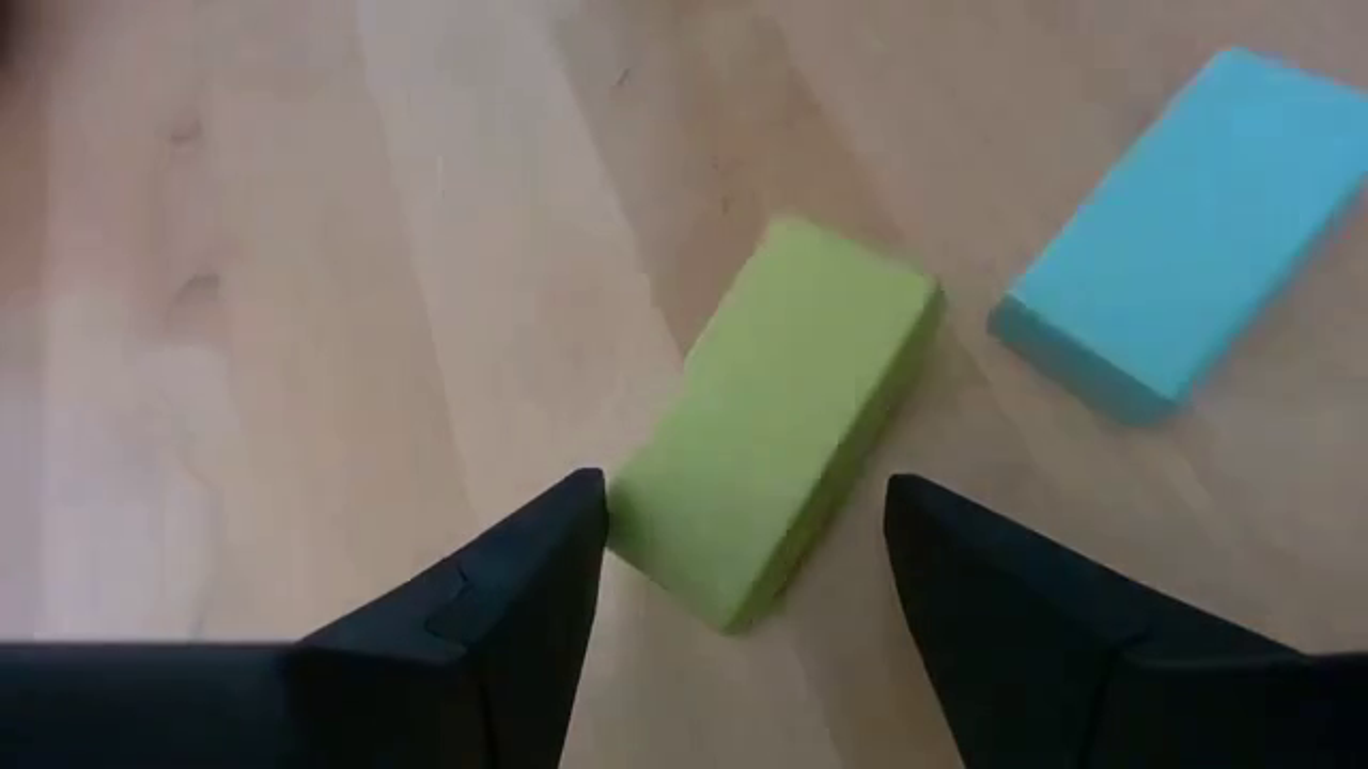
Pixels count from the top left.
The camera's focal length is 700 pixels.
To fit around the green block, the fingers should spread 3.1 cm.
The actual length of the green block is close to 6.0 cm.
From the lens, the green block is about 10.3 cm away.
